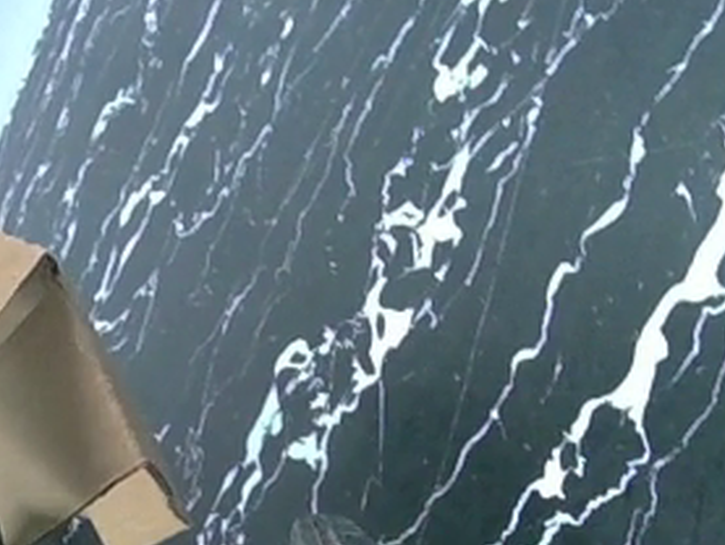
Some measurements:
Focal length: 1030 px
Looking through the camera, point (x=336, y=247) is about 37.3 cm away.
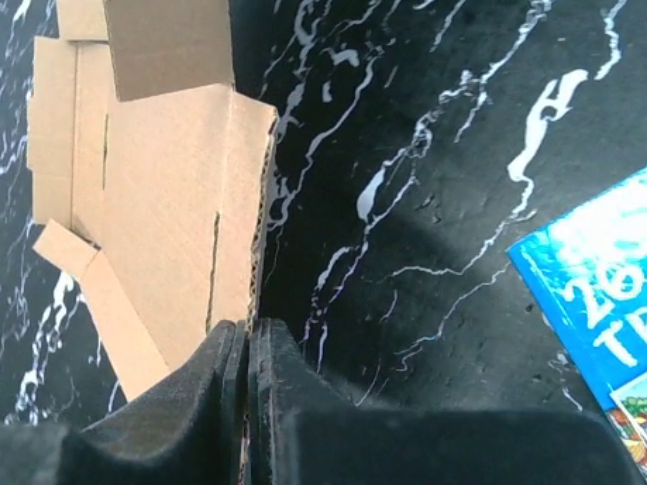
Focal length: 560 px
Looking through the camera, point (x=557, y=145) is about 24.6 cm away.
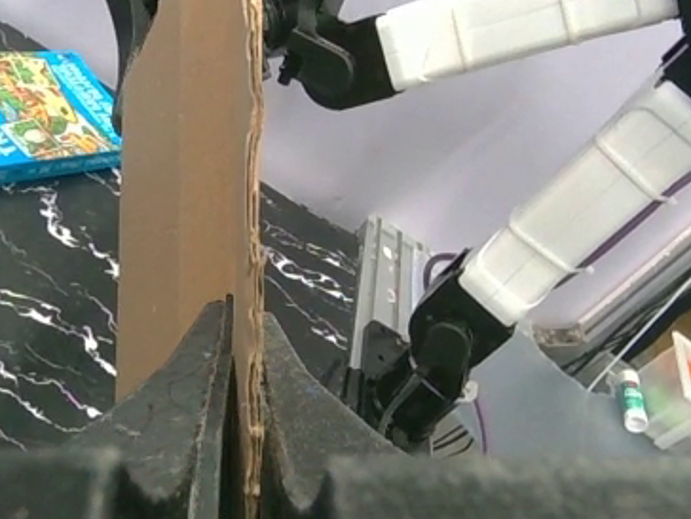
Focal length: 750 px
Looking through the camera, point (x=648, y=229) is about 87.2 cm away.
